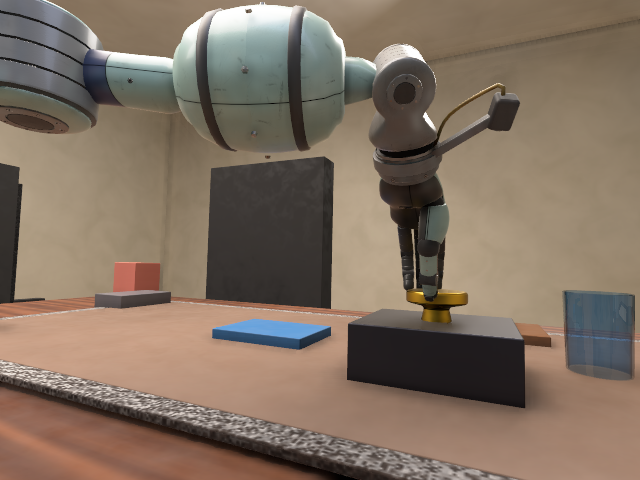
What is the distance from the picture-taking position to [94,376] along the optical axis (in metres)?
0.39

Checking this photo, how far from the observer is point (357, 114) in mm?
4120

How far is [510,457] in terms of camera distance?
0.795ft

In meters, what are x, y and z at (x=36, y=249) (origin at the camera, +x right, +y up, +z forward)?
(-2.868, -0.096, 3.693)

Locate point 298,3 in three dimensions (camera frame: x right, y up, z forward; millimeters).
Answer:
(-178, 1963, 3031)

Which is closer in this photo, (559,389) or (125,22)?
(559,389)

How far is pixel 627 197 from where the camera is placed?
121.28 inches

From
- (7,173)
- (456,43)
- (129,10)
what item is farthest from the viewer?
(456,43)

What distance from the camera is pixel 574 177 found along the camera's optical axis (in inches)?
127.67

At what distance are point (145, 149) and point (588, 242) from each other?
5131 millimetres

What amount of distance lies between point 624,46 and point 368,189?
2528 millimetres

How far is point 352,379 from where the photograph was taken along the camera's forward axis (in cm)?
39.3

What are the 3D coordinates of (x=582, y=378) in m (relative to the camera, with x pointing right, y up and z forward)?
(0.302, -0.159, 0.419)

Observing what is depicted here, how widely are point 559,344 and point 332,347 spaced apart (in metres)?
0.38

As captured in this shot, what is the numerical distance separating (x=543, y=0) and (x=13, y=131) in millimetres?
4863

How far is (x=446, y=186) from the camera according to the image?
3679 mm

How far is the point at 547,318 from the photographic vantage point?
10.684 ft

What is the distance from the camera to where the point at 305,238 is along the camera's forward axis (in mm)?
1281

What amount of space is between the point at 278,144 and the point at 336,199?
386.6 cm

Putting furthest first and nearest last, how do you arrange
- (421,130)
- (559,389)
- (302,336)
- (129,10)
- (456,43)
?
(456,43) > (129,10) > (302,336) > (559,389) > (421,130)

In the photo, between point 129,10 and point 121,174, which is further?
point 121,174

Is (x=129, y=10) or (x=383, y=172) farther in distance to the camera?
(x=129, y=10)

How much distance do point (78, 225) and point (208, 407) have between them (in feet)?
15.05
